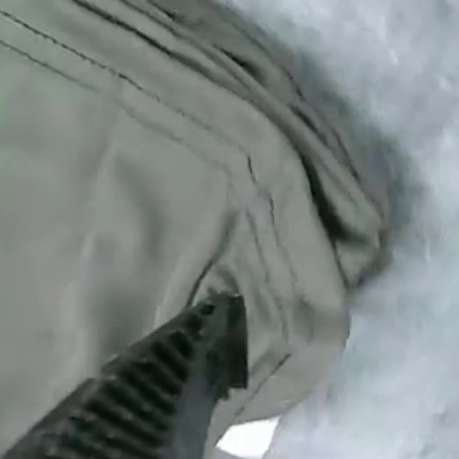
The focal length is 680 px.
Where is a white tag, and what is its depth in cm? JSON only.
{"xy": [251, 441], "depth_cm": 21.0}
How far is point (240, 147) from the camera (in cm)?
18.1
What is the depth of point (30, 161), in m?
0.189
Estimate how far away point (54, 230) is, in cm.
19.5
